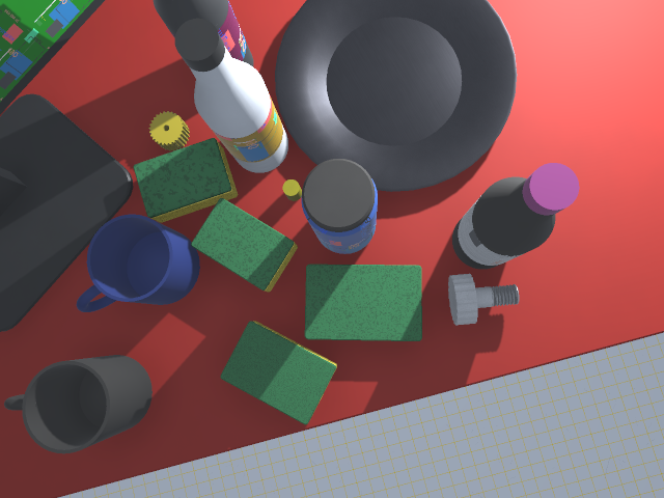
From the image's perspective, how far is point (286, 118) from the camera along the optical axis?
595mm

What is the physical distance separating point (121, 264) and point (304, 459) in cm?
75.7

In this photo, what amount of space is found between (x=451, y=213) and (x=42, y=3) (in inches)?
16.08

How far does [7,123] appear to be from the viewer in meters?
0.62

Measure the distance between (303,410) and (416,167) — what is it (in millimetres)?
264

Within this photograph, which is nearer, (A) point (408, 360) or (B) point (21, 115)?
(A) point (408, 360)

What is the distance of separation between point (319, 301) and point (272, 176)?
144mm

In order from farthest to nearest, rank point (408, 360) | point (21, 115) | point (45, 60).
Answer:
point (21, 115), point (408, 360), point (45, 60)

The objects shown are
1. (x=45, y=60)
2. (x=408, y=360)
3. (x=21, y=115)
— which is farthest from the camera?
(x=21, y=115)

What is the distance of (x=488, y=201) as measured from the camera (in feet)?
1.44

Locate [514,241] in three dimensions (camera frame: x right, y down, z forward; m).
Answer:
(0.136, -0.006, 0.432)

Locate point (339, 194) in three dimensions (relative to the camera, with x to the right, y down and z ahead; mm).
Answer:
(6, -43, 456)

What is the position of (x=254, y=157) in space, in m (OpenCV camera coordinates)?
(-0.074, -0.088, 0.554)

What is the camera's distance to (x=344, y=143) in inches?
23.61

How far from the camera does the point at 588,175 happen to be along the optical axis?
0.59 m

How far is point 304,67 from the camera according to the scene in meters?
0.61

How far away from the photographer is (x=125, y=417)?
52.9cm

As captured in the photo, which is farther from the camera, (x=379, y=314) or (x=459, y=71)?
(x=459, y=71)

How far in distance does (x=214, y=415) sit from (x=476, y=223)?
323mm

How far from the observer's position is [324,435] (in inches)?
47.37

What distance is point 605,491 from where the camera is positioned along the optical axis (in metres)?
1.16

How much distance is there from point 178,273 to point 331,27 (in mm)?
305
